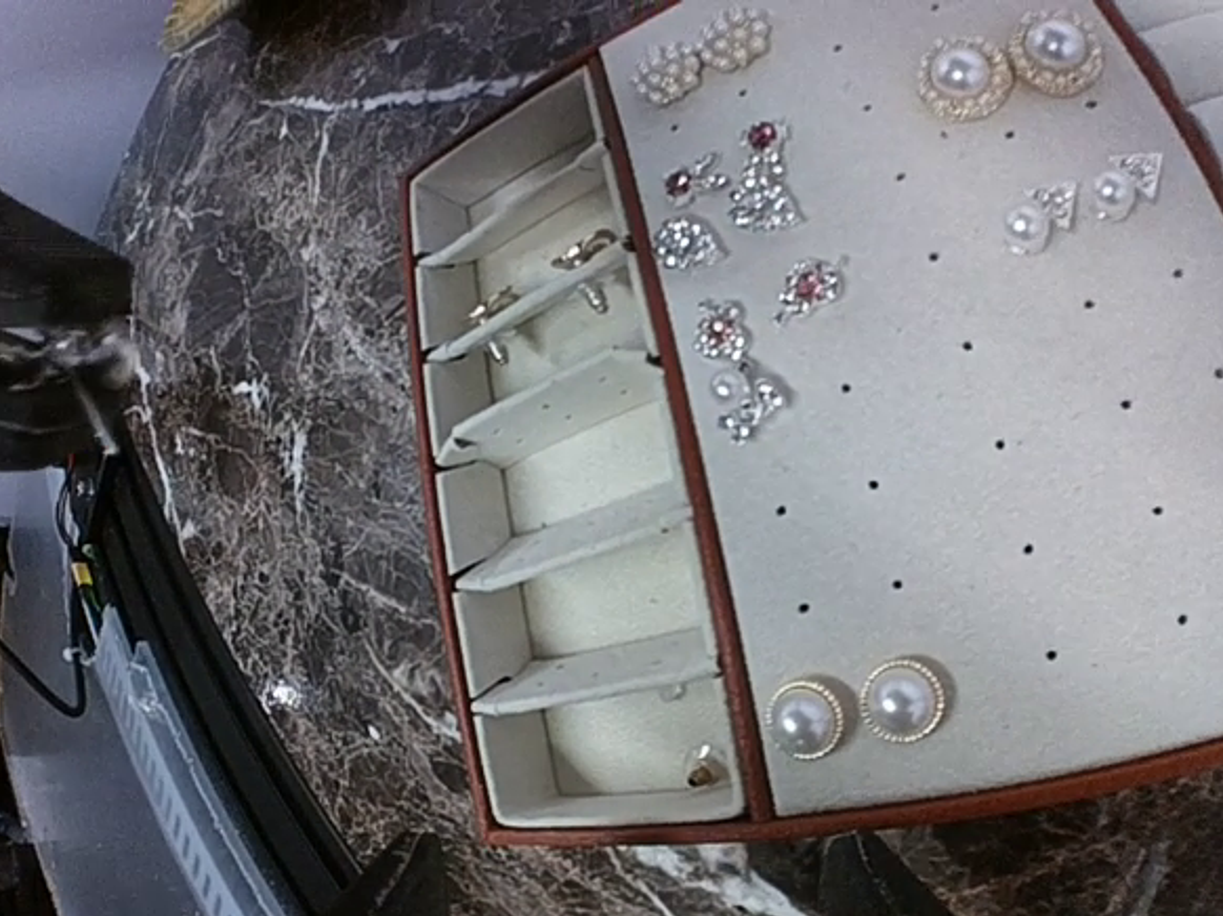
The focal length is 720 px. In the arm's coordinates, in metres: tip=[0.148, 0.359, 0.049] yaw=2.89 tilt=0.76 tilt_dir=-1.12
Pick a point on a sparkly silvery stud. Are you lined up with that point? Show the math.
Sparkly silvery stud: at (906, 692)
Going straight down, the gripper lands at: (687, 838)
Gap right in the picture ≈ 0.035 m
Gap up in the picture ≈ 0.026 m
Picture right, in the arm's axes = (cos(yaw), sin(yaw)) = (cos(2.89), sin(2.89)) = (-0.969, 0.249)
Picture up, in the arm's axes = (-sin(yaw), cos(yaw)) = (-0.249, -0.969)
Move = gap right × picture right + gap up × picture up = 0.035 × (-0.969, 0.249) + 0.026 × (-0.249, -0.969) = (-0.040, -0.016) m
Goal = tip + move = (0.148, 0.359) + (-0.040, -0.016) = (0.108, 0.343) m
Length of the move = √((-0.040)² + (-0.016)²) = 0.043 m
Lined up (within 0.02 m)? 0.043 ≥ 0.02, so no
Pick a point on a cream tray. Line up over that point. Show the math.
Cream tray: at (999, 566)
Going straight down, the gripper lands at: (687, 838)
Gap right in the picture ≈ 0.048 m
Gap up in the picture ≈ 0.043 m
Picture right, in the arm's axes = (cos(yaw), sin(yaw)) = (cos(2.89), sin(2.89)) = (-0.969, 0.249)
Picture up, in the arm's axes = (-sin(yaw), cos(yaw)) = (-0.249, -0.969)
Move = gap right × picture right + gap up × picture up = 0.048 × (-0.969, 0.249) + 0.043 × (-0.249, -0.969) = (-0.057, -0.030) m
Goal = tip + move = (0.148, 0.359) + (-0.057, -0.030) = (0.091, 0.329) m
Length of the move = √((-0.057)² + (-0.030)²) = 0.064 m
Lined up already (within 0.02 m)? 0.064 ≥ 0.02, so no
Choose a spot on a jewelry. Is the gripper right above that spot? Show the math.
Jewelry: at (967, 78)
Going straight down, the gripper lands at: (687, 838)
Gap right in the picture ≈ 0.053 m
Gap up in the picture ≈ 0.116 m
Picture right, in the arm's axes = (cos(yaw), sin(yaw)) = (cos(2.89), sin(2.89)) = (-0.969, 0.249)
Picture up, in the arm's axes = (-sin(yaw), cos(yaw)) = (-0.249, -0.969)
Move = gap right × picture right + gap up × picture up = 0.053 × (-0.969, 0.249) + 0.116 × (-0.249, -0.969) = (-0.080, -0.099) m
Goal = tip + move = (0.148, 0.359) + (-0.080, -0.099) = (0.068, 0.260) m
Length of the move = √((-0.080)² + (-0.099)²) = 0.127 m
Lined up (within 0.02 m)? 0.127 ≥ 0.02, so no
